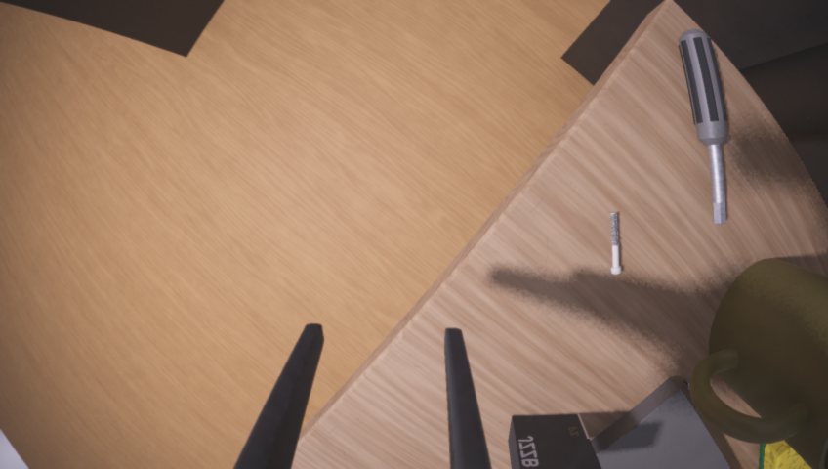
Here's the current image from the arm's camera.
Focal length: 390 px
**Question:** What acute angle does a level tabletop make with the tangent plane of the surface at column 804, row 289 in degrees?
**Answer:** 90

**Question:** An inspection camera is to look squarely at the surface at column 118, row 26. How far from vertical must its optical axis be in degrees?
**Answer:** 90

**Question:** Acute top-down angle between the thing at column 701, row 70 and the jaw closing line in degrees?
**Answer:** 80

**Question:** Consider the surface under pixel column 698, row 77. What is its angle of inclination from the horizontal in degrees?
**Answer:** 53

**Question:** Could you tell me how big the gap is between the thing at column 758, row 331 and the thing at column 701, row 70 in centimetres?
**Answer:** 3.6

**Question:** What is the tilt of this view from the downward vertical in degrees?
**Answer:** 12

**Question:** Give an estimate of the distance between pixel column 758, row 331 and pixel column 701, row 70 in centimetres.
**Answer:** 11.7

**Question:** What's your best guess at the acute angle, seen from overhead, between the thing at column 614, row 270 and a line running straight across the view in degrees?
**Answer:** 82

